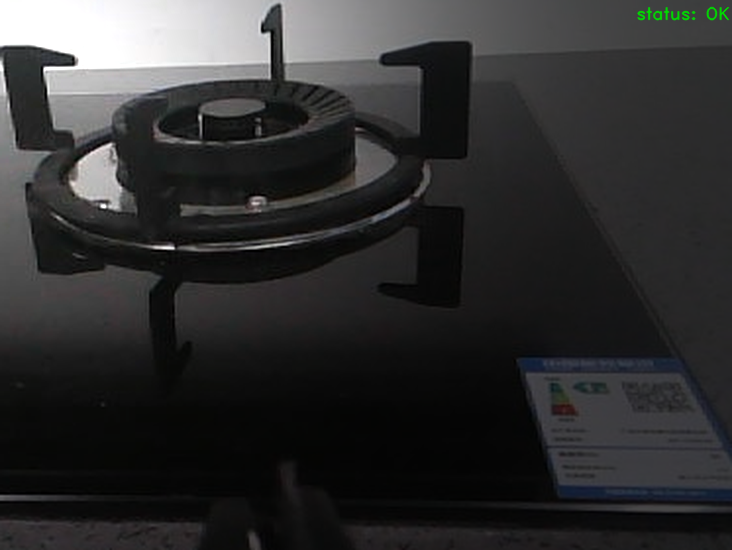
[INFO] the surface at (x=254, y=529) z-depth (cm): 10.3
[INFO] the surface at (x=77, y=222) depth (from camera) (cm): 38.1
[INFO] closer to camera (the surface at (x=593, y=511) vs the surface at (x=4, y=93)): surface at (x=593, y=511)
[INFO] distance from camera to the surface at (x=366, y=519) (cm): 23.4
